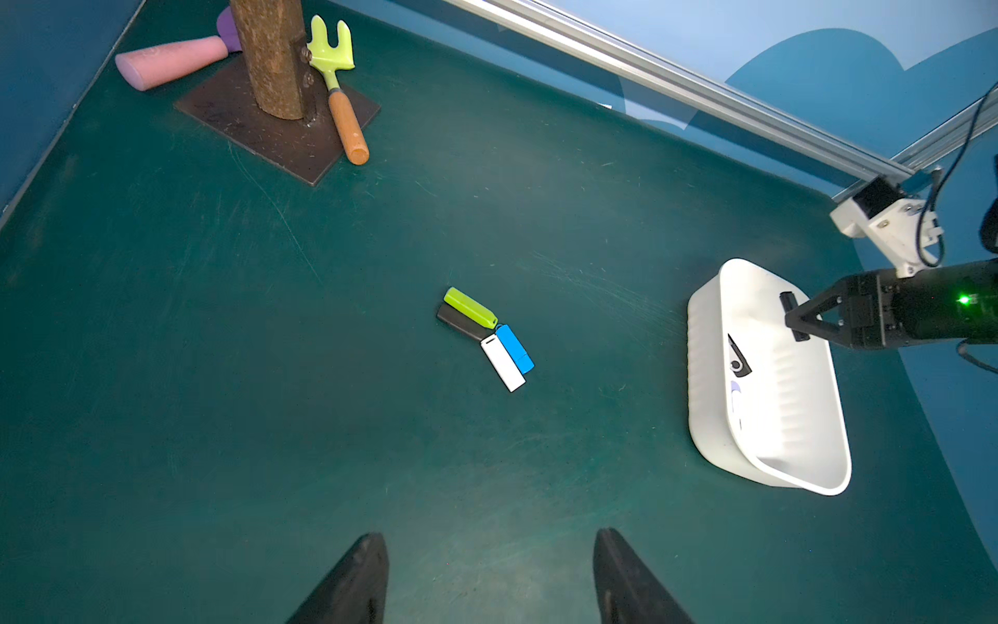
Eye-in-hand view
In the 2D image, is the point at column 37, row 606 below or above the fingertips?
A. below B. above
A
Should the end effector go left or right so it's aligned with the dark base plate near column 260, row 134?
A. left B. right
A
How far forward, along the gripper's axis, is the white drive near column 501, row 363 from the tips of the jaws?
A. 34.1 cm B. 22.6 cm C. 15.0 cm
B
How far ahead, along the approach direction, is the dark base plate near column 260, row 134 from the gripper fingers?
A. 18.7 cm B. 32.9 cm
B
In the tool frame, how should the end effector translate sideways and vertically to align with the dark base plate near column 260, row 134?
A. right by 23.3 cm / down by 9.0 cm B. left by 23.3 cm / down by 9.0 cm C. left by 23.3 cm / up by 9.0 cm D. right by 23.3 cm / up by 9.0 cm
C
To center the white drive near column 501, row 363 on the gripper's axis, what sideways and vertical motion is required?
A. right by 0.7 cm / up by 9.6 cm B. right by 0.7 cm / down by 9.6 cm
B
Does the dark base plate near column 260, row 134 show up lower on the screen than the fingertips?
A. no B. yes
A
